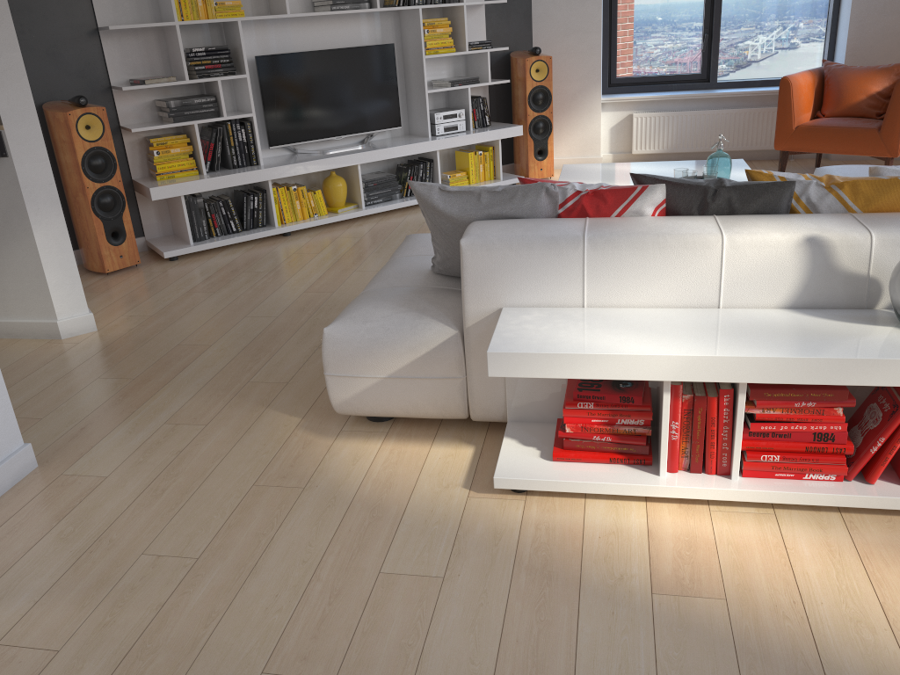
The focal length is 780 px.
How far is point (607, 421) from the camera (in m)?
2.458
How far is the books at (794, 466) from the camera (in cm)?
231.9
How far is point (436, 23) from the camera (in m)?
6.006
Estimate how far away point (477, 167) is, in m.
6.426
